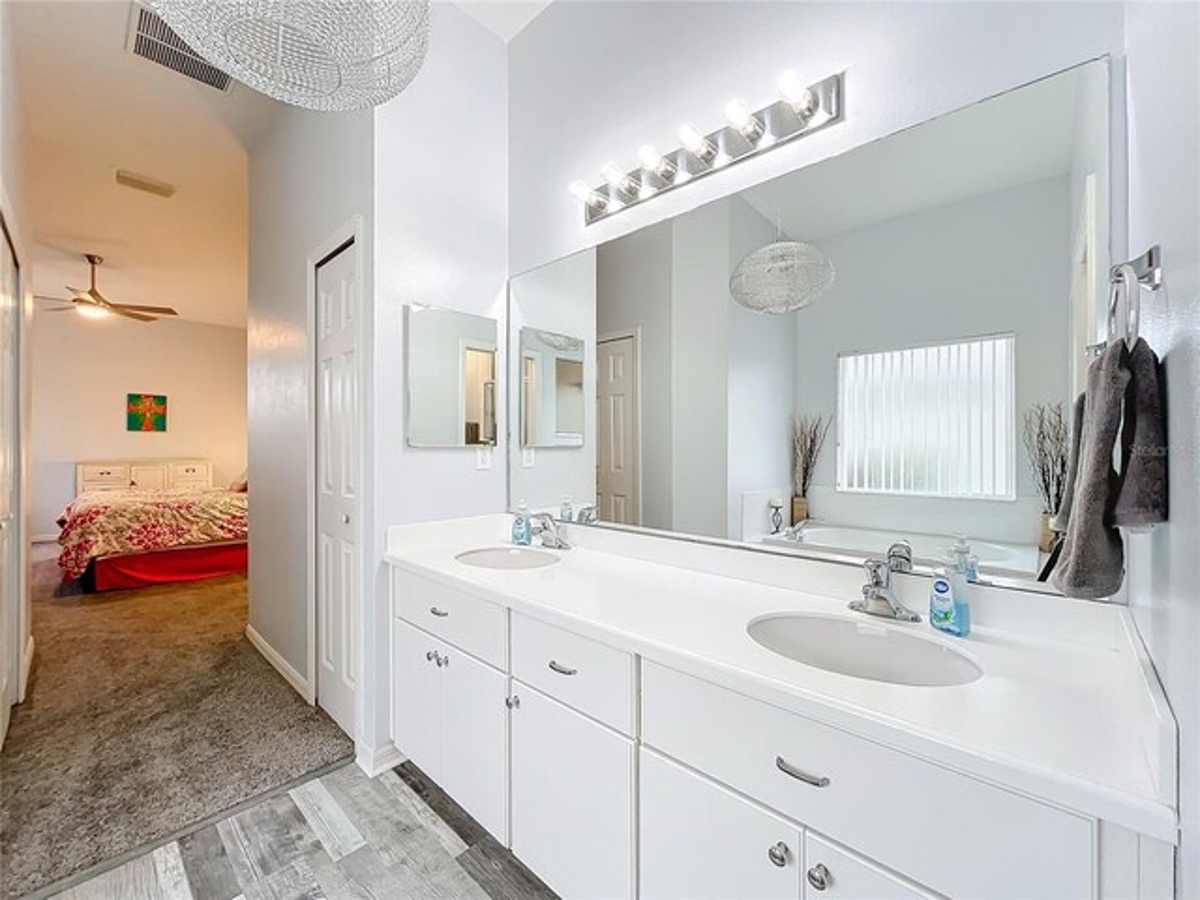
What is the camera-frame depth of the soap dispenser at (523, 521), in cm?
213.3
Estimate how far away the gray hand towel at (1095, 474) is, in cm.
73.2
